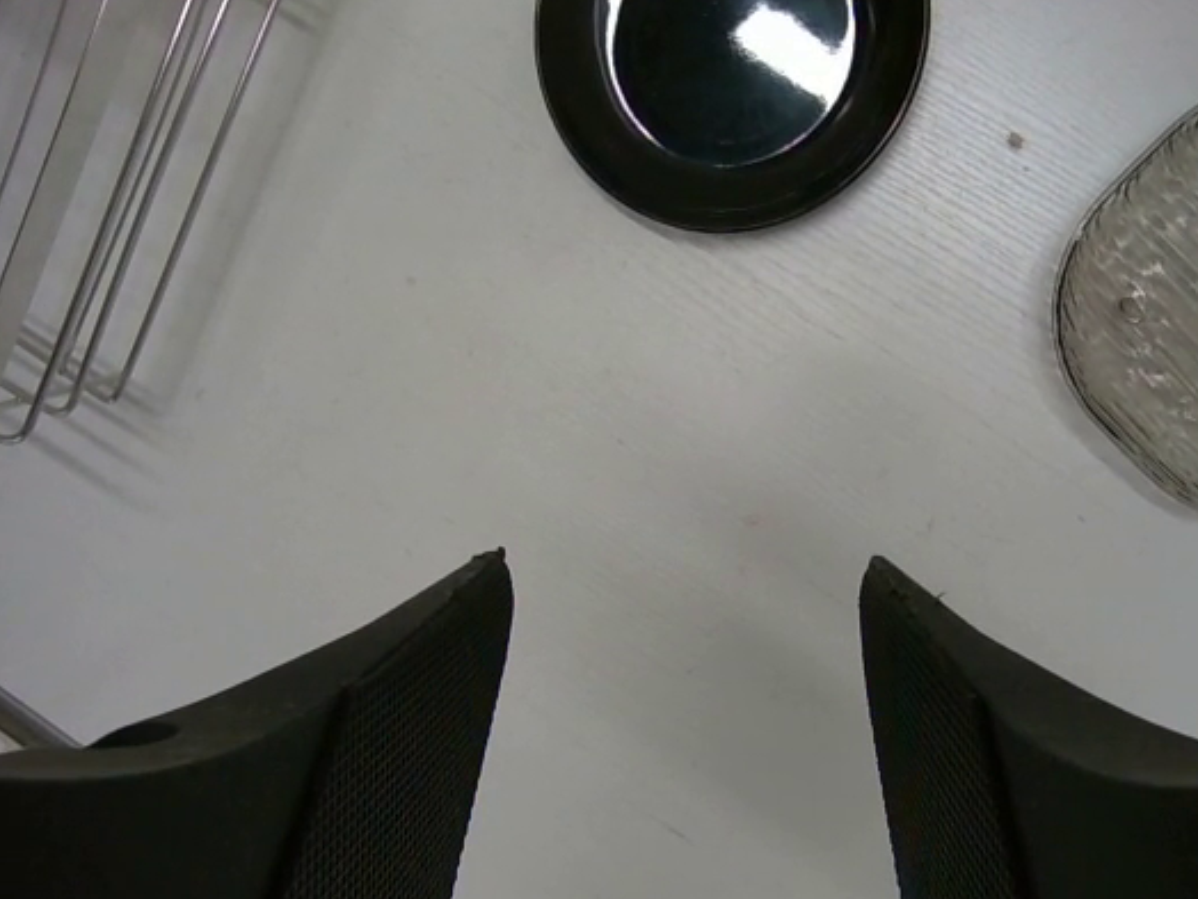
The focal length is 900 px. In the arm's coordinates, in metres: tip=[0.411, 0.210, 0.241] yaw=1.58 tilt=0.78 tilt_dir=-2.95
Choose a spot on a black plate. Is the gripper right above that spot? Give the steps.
Black plate: at (732, 53)
Going straight down, the gripper lands at: (806, 448)
Error right in the picture ≈ -0.031 m
Error up in the picture ≈ 0.155 m
Picture right, in the arm's axes = (cos(yaw), sin(yaw)) = (cos(1.58), sin(1.58)) = (-0.009, 1.000)
Picture up, in the arm's axes = (-sin(yaw), cos(yaw)) = (-1.000, -0.009)
Move = error right × picture right + error up × picture up = -0.031 × (-0.009, 1.000) + 0.155 × (-1.000, -0.009) = (-0.155, -0.032) m
Goal = tip + move = (0.411, 0.210) + (-0.155, -0.032) = (0.256, 0.178) m
Distance to move = √((-0.155)² + (-0.032)²) = 0.158 m
Lined up (within 0.02 m)? 0.158 ≥ 0.02, so no
